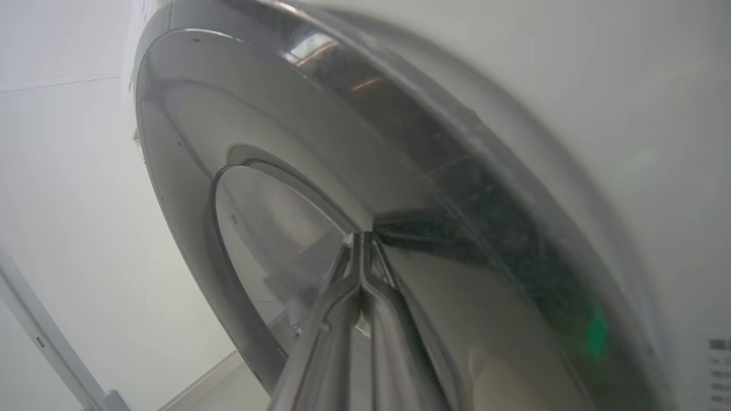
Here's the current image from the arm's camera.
point x=52, y=248 camera distance ... 818 millimetres
less depth (point x=198, y=349 vs point x=57, y=205) ... point x=57, y=205
camera-to-point x=144, y=353 distance ... 960 millimetres
sensor-to-point x=84, y=391 distance ... 824 millimetres
nearer of point x=209, y=325 and point x=99, y=305 ... point x=99, y=305
